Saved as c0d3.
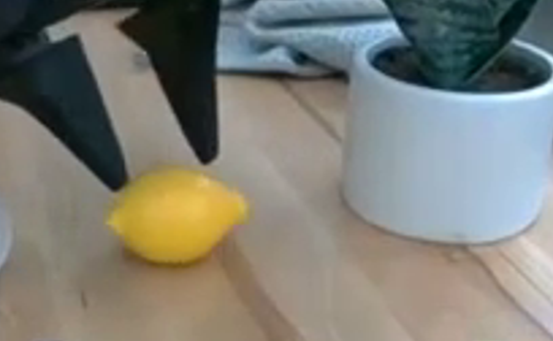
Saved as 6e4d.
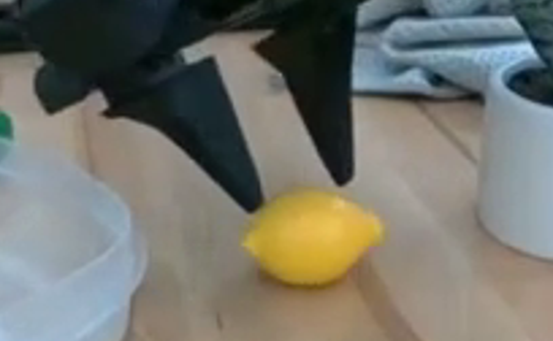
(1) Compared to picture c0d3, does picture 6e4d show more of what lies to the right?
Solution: no
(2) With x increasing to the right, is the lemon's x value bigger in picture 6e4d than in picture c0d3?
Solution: yes
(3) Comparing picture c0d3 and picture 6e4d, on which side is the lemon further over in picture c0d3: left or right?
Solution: left
